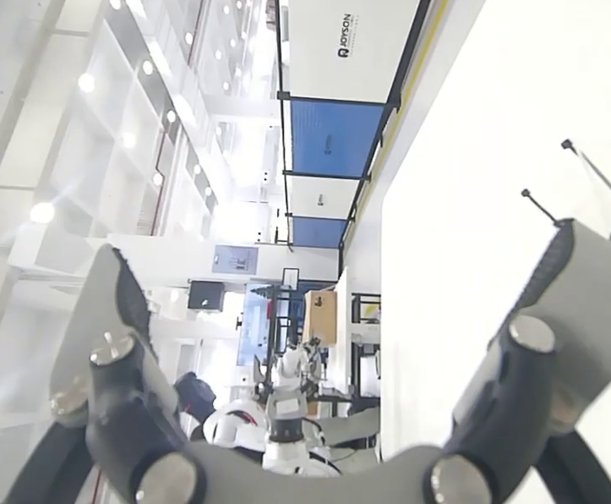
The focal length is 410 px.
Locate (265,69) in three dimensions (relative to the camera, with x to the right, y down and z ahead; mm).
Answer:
(-572, -3025, 6064)

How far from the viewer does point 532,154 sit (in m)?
0.318

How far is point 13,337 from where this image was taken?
452.3cm

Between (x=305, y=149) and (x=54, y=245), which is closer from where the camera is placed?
(x=305, y=149)

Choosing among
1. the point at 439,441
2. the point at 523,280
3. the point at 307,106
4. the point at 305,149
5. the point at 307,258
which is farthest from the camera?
the point at 307,258

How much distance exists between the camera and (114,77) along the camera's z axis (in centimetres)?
544.4

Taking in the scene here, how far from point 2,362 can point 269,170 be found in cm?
418.2

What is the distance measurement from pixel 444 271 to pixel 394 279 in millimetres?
266

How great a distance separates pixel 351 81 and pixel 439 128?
9.030ft

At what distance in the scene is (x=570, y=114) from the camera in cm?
27.1

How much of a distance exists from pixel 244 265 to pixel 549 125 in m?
5.715

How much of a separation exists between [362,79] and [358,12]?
0.580 meters

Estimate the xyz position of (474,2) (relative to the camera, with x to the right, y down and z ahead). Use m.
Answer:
(0.870, -1.267, 1.776)

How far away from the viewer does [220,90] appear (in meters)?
6.181

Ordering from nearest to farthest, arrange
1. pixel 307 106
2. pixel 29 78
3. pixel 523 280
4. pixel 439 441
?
pixel 523 280, pixel 439 441, pixel 307 106, pixel 29 78

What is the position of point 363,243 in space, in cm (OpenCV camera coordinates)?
(72.9, -13.6, 432.6)

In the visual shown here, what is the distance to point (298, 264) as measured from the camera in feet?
19.303

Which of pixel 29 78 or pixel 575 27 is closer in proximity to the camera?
pixel 575 27

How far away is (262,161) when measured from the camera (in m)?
6.255

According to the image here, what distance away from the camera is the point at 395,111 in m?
3.255

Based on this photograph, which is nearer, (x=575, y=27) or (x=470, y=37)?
(x=575, y=27)

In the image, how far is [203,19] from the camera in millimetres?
6046

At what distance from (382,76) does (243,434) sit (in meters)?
2.670
